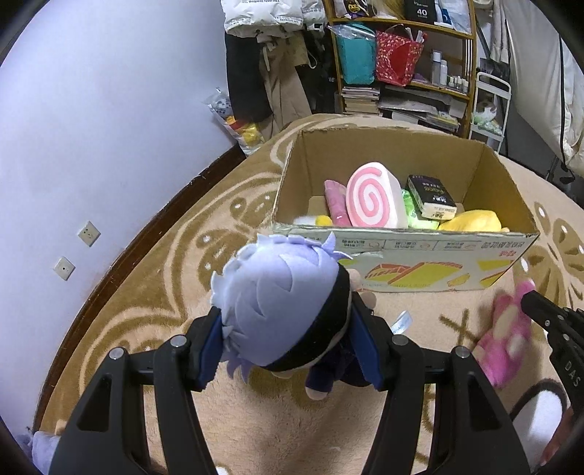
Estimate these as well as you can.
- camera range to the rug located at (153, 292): 0.279 m
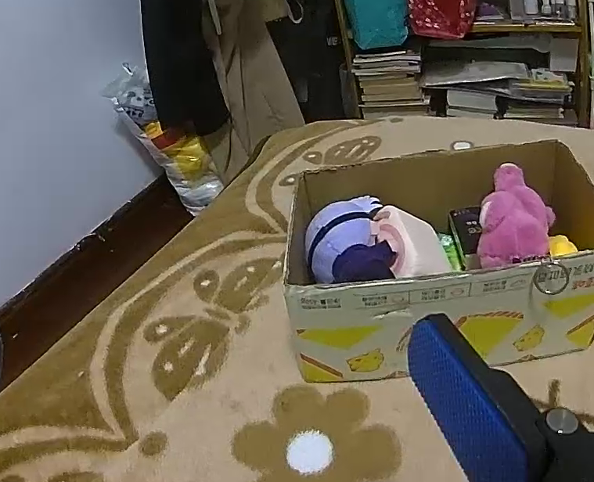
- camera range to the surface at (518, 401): 0.080 m
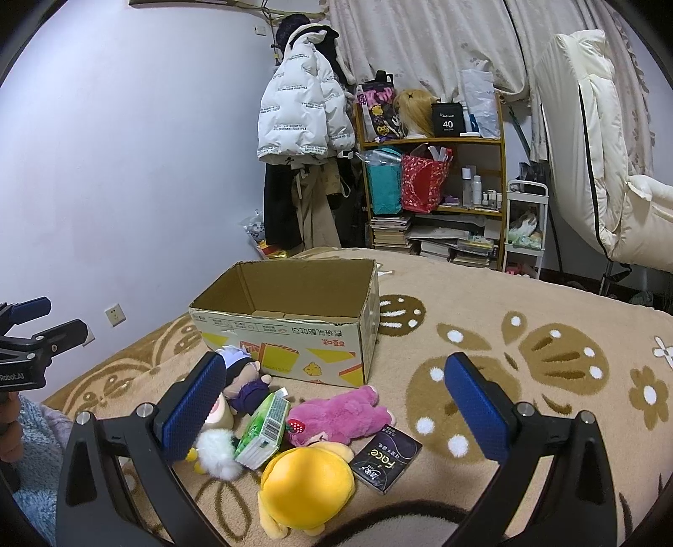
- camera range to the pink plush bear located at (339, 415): 0.237 m
